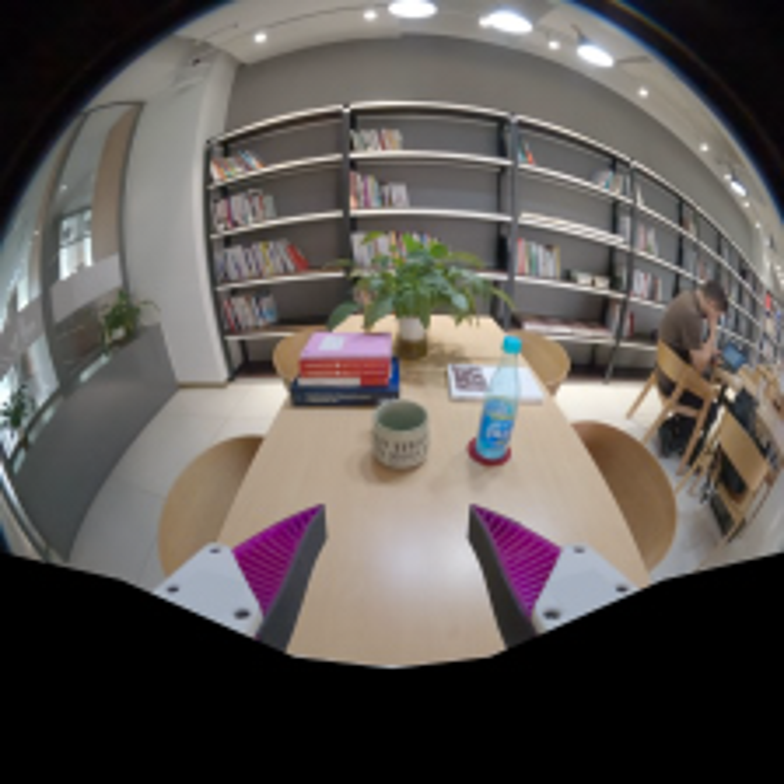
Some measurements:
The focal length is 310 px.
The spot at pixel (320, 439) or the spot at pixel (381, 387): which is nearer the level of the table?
the spot at pixel (320, 439)

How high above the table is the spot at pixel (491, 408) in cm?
11.2 cm

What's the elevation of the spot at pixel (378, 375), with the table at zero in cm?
7.4 cm

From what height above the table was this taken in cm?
39.8 cm

